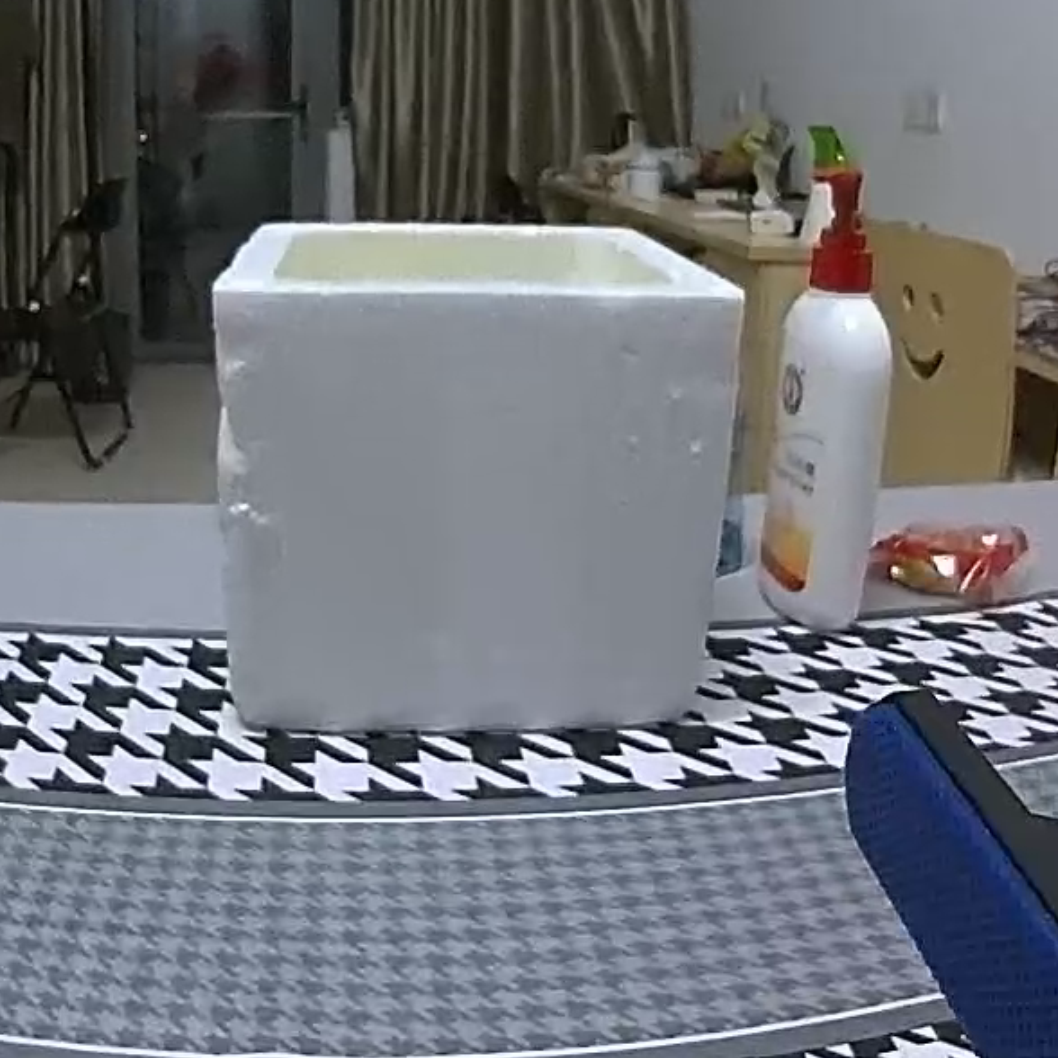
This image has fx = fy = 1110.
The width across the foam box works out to 16.9 centimeters.
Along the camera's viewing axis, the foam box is 35.6 centimeters out.
